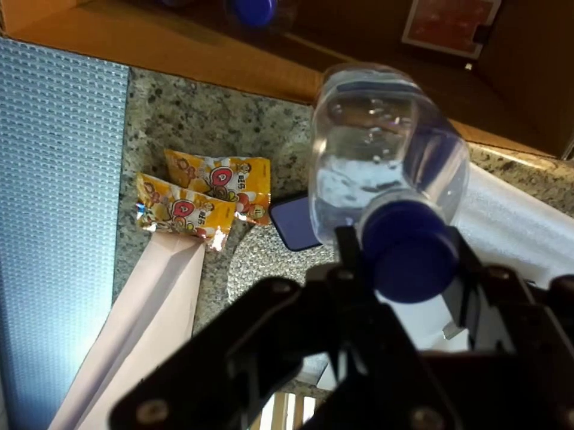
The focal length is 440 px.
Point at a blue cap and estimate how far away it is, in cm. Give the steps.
Location: (409, 249)
Endpoints: (389, 203), (426, 299)
Span in the image = sqrt((426 - 389)**2 + (299 - 203)**2) = 103 px
Actual span ~ 3.4 cm
Distance = focal length * actual span / span in the image = 440 * 3.4 / 103 = 14.5 cm
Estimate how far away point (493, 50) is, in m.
0.48
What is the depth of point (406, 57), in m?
0.50
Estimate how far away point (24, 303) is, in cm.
192.8
